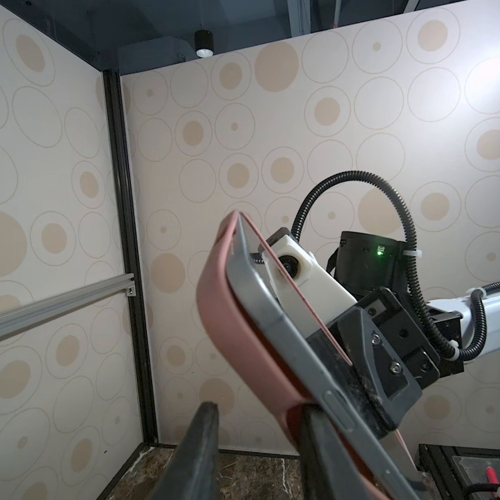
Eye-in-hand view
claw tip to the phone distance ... 26mm.
